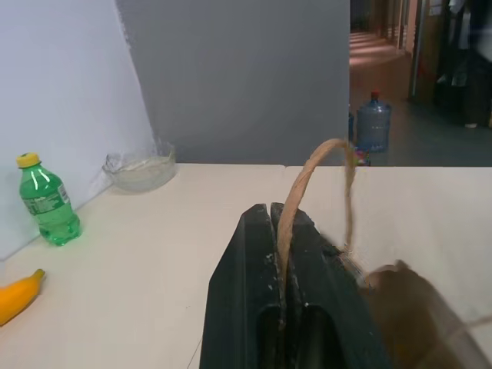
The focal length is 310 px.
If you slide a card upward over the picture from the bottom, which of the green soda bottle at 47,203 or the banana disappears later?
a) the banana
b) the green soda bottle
b) the green soda bottle
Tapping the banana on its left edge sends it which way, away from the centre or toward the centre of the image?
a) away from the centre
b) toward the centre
b) toward the centre
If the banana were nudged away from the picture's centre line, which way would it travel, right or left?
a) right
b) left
b) left
